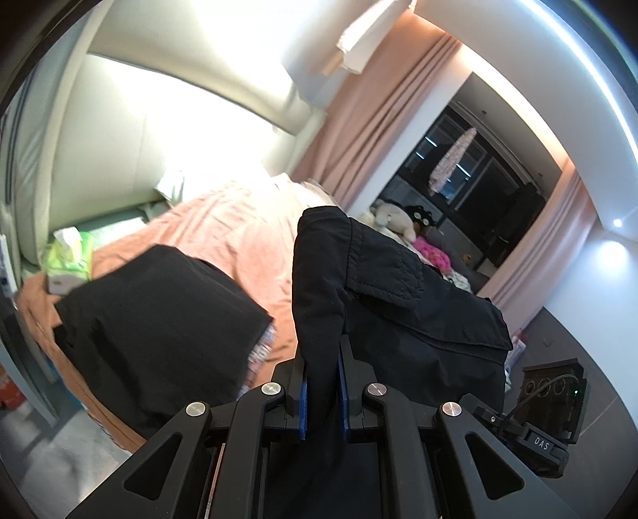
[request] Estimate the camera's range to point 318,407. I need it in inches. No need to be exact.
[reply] 4in
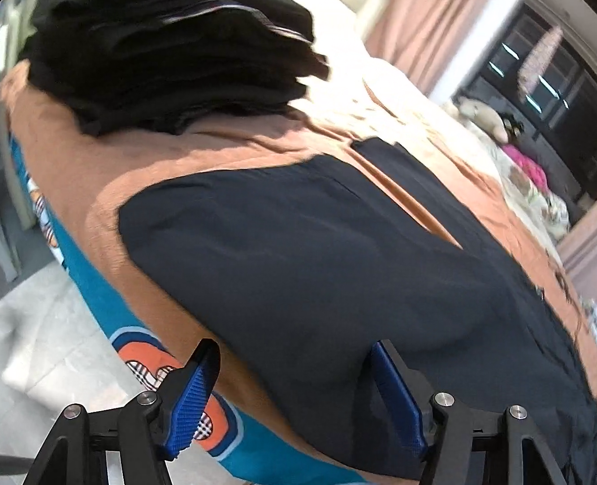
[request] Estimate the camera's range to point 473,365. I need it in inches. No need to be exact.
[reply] 5in
